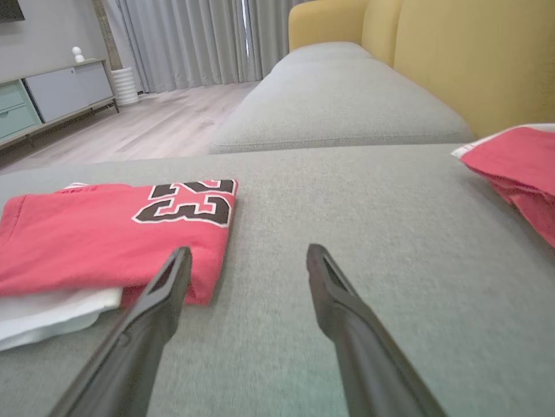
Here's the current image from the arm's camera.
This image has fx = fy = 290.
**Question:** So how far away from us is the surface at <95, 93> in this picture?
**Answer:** 247.2 centimeters

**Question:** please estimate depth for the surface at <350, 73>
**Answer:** 100.0 centimeters

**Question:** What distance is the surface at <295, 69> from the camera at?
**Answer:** 123.0 centimeters

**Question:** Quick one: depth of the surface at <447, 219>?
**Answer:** 24.5 centimeters

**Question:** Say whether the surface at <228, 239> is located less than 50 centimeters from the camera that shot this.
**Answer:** Yes

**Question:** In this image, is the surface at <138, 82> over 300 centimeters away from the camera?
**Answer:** Yes

